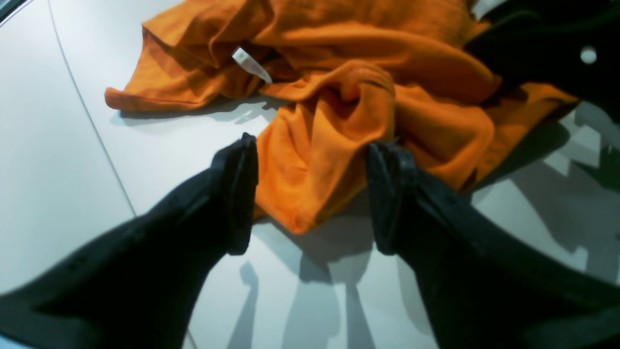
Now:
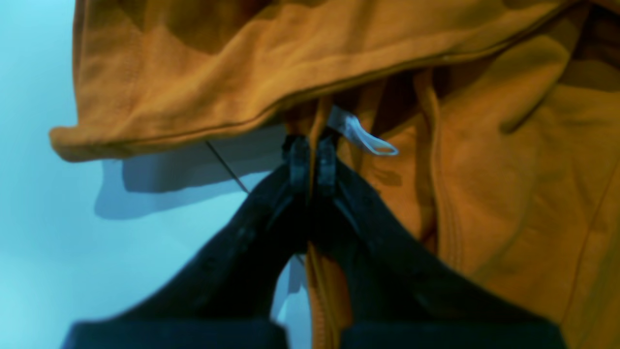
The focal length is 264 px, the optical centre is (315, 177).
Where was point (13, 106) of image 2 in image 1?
[22, 210]
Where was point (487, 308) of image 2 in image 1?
on the gripper
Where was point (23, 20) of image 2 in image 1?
[51, 151]
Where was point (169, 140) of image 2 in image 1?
moved
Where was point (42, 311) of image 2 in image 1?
out of view
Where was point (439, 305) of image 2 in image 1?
on the gripper
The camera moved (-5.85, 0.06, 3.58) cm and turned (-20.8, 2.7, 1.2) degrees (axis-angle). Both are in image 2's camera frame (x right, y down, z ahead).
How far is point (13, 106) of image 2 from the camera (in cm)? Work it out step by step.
In image 1: (22, 210)
Lens distortion: too large to triangulate
Depth ≈ 13.6 cm
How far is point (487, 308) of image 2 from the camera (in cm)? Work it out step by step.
In image 1: it moves with the camera, so can't triangulate
Depth ≈ 4.8 cm
